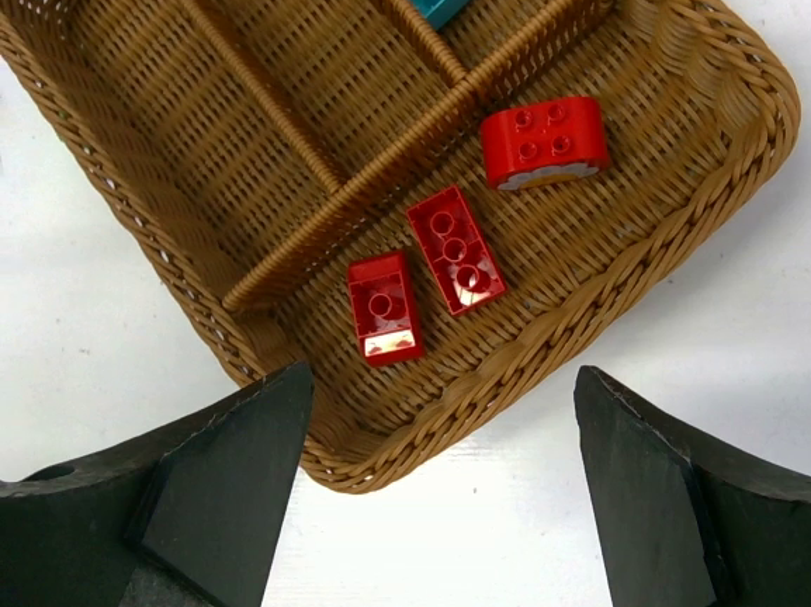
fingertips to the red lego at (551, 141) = 0.160m
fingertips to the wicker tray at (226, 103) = 0.283m
